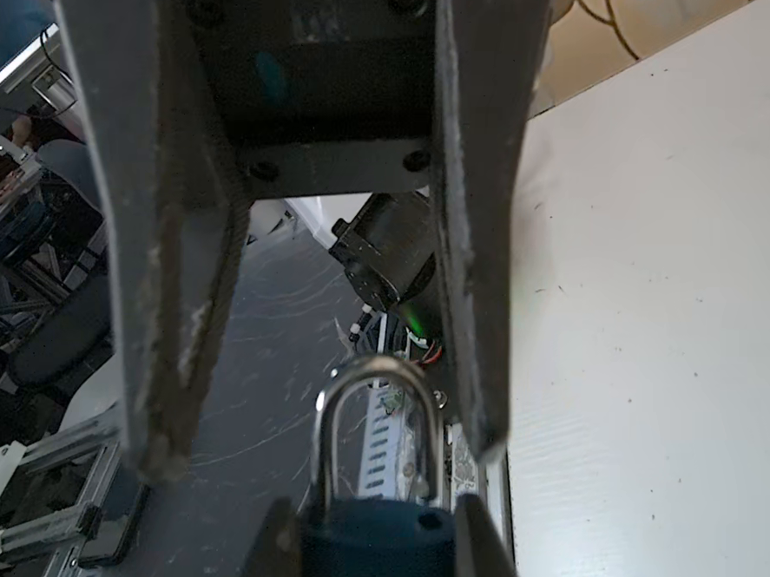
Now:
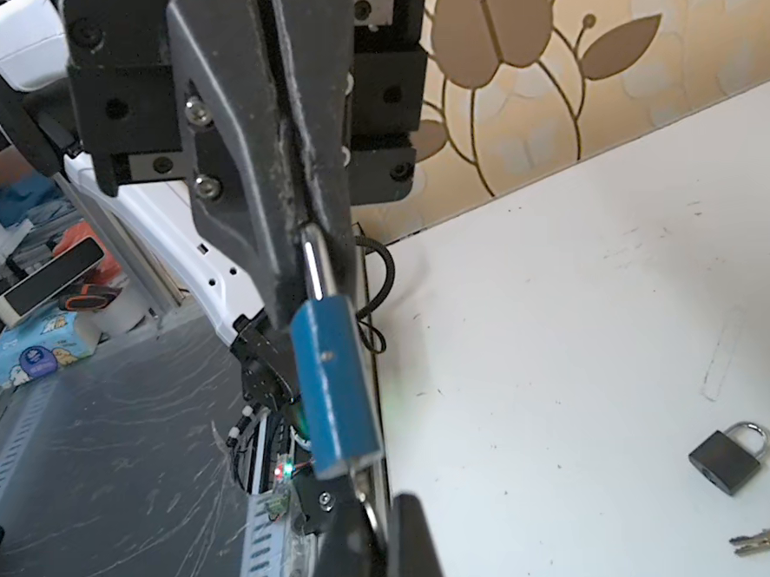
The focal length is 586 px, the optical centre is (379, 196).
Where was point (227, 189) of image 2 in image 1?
moved
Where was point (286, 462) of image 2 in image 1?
[403, 357]
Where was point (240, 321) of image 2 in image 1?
[338, 226]
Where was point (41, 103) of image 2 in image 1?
hidden
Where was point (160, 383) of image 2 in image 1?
[295, 281]
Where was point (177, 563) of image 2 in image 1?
[309, 447]
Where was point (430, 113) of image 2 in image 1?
out of view
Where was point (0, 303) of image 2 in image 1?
hidden
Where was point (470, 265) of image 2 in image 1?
[603, 144]
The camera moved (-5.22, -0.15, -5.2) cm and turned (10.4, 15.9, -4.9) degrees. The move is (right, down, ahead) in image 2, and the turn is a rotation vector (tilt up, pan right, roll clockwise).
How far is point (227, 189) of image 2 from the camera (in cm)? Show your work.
Same point in image 1: it moved, so can't triangulate
Estimated depth ≈ 16.1 cm
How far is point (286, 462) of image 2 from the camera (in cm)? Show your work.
Same point in image 1: (403, 357)
Lens distortion: small, but non-square pixels can throw off triangulation
Estimated depth ≈ 52.2 cm
